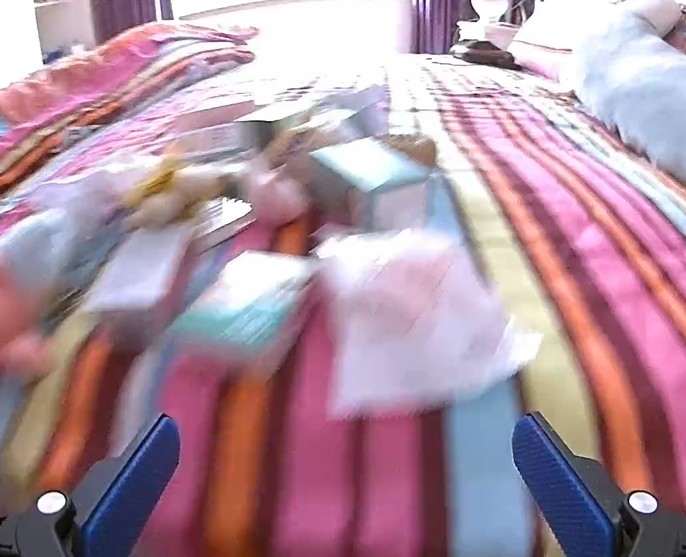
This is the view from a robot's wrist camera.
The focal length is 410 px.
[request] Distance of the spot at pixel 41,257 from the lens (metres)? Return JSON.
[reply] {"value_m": 0.205}
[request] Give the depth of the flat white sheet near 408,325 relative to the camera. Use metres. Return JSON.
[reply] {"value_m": 0.183}
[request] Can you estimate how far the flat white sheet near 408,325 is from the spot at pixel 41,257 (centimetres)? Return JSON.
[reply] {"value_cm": 22.1}
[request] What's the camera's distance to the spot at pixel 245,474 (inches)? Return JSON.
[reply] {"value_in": 5.9}
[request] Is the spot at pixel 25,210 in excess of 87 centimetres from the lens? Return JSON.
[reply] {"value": false}
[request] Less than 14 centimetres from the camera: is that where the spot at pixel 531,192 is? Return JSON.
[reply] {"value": false}
